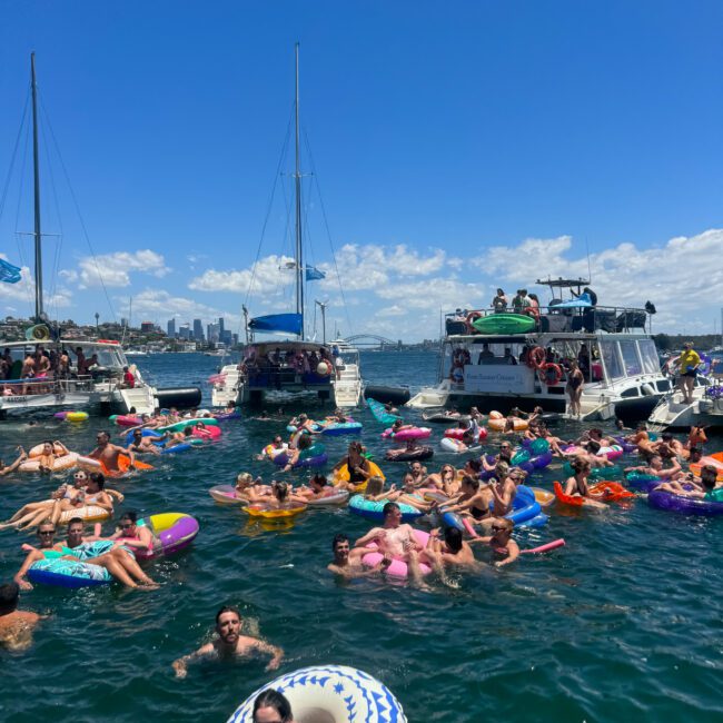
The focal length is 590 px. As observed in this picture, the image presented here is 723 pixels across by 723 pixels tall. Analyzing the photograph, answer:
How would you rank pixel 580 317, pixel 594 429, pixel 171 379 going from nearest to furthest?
pixel 594 429 < pixel 580 317 < pixel 171 379

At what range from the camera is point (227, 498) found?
40.5 ft

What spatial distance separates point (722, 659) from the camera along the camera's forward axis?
641 cm

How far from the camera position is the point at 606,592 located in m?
8.15

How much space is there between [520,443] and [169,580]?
13.0 metres

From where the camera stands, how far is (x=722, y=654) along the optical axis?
6496 millimetres

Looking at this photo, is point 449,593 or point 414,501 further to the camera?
point 414,501

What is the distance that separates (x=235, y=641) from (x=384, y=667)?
1629 mm

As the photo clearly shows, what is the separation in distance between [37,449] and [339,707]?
14.2 metres

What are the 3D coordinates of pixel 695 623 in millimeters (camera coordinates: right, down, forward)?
(4099, 3213, 7234)

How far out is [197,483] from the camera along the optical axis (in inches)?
578

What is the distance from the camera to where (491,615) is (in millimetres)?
7457

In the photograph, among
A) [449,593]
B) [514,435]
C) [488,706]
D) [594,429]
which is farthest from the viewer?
[514,435]

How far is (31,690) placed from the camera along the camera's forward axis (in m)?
6.04

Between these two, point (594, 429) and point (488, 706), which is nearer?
point (488, 706)

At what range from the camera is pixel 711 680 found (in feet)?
19.7

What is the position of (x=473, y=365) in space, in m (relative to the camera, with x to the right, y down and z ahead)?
(4.81, 0.17, 25.41)

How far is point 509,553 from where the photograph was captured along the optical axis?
909cm

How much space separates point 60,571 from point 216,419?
16.2 meters

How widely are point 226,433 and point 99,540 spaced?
42.6 feet

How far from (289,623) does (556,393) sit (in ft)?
61.1

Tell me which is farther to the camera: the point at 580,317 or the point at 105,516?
the point at 580,317

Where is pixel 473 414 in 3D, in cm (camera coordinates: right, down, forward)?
(379, 179, 2000)
